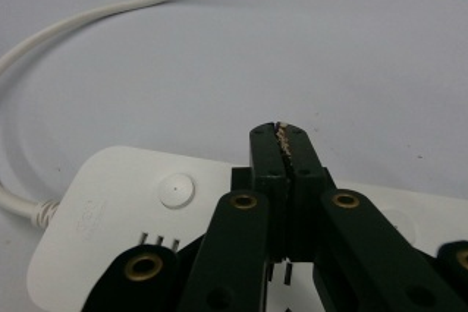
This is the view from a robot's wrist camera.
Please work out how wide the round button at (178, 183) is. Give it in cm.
That'd be about 1.4 cm.
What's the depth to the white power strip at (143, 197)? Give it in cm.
Its depth is about 12.8 cm.
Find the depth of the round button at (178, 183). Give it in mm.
The depth is 129 mm.
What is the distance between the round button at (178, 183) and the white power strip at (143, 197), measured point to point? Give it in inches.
Approximately 0.6 in.
